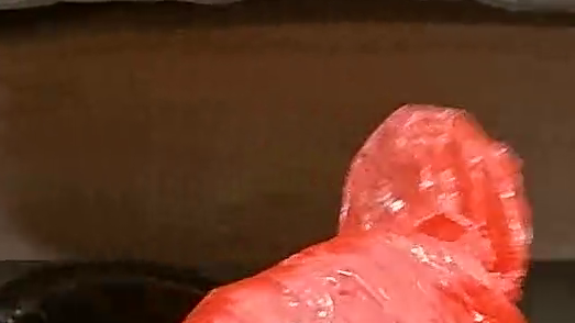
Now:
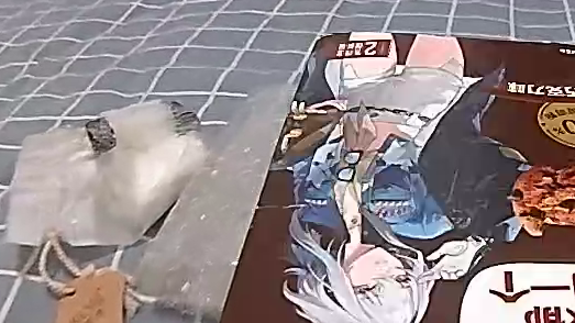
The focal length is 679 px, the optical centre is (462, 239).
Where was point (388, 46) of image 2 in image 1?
out of view
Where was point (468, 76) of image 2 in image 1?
out of view
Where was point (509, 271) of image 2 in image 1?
out of view
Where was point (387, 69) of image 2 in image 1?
out of view
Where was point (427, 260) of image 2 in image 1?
out of view
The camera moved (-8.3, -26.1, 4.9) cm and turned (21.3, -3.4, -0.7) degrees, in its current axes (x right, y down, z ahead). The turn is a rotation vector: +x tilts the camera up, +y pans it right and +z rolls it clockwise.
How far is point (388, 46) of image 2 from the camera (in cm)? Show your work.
Same point in image 1: out of view, so can't triangulate
Depth by eye ≈ 17.5 cm
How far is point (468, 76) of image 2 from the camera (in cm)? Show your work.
Same point in image 1: out of view, so can't triangulate
Depth by eye ≈ 16.5 cm
